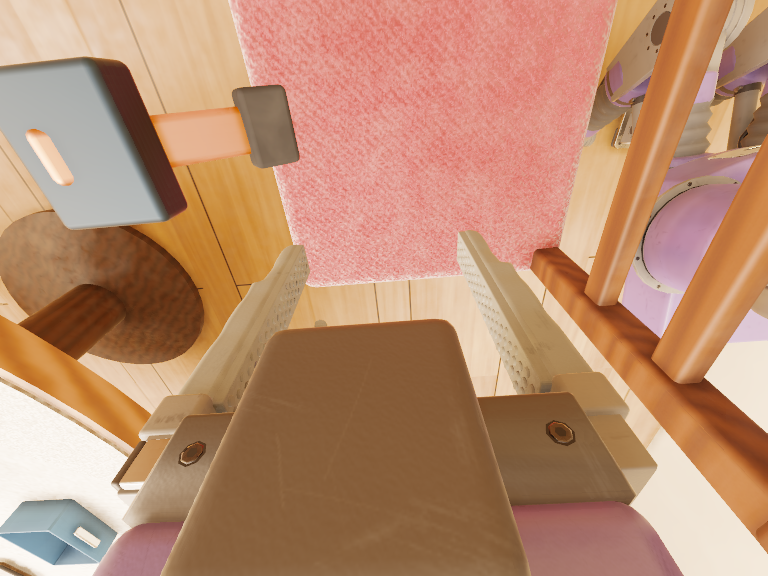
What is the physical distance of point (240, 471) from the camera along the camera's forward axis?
0.105 feet

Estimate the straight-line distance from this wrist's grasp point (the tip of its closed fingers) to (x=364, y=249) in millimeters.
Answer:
356

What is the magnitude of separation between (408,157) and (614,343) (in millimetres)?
346

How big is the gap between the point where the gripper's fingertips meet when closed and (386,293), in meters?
1.024

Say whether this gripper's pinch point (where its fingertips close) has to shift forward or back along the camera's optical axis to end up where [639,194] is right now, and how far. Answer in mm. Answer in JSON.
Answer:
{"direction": "forward", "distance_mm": 140}

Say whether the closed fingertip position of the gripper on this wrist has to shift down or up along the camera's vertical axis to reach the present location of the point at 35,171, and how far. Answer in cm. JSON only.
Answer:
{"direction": "up", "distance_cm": 5.8}

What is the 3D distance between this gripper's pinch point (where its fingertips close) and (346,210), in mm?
336

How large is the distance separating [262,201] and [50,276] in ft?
2.655

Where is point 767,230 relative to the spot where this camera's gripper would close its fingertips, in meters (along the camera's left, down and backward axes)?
(-0.254, -0.018, -0.036)

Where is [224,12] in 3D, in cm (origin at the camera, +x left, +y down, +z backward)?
(38.6, -66.7, -74.9)

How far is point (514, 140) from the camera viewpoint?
431 mm

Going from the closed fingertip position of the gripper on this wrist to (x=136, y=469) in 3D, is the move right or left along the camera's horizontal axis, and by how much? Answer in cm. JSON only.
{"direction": "left", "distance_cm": 5.1}

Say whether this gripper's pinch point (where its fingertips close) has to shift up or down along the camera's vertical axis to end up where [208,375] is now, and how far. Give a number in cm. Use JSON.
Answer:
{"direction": "down", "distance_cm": 4.4}

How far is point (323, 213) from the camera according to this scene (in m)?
0.485

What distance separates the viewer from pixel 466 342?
1329 millimetres

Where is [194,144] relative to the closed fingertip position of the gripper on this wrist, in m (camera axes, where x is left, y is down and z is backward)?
(0.145, -0.091, -0.071)

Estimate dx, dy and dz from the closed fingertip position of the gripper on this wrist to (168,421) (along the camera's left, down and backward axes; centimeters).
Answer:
(5.0, 5.1, 9.4)

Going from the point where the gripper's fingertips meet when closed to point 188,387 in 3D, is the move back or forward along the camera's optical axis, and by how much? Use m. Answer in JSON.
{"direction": "back", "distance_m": 0.083}

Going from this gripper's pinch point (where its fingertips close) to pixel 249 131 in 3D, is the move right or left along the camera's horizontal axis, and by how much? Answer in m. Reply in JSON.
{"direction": "left", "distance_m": 0.108}

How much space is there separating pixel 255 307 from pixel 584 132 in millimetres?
507
